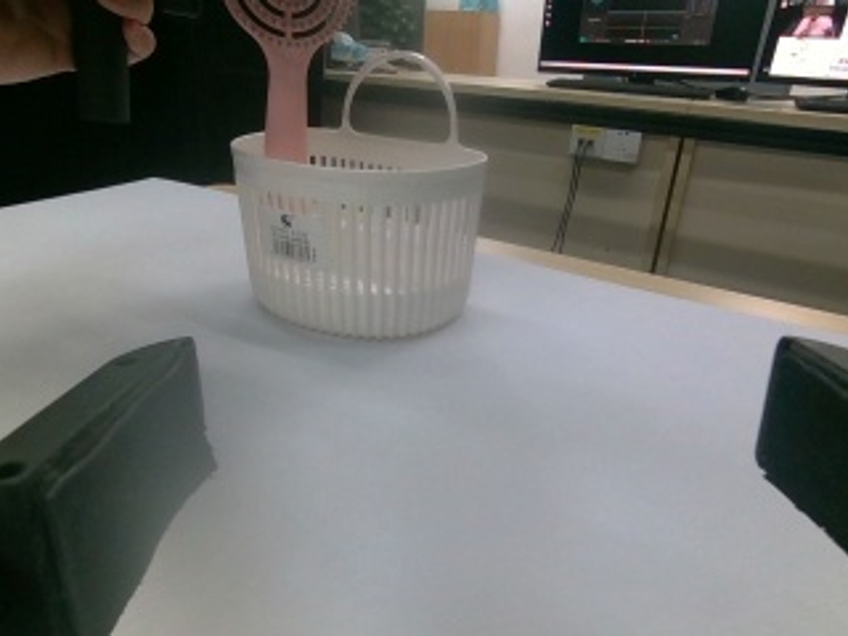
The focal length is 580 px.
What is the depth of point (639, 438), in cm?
26.6
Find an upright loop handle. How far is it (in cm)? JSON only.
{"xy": [401, 86], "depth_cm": 159.6}
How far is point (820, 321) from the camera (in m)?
0.46
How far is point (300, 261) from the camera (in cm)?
32.3
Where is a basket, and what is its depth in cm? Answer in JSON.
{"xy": [359, 250], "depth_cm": 31.2}
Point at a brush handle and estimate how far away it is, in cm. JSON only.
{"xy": [292, 94], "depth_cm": 32.9}
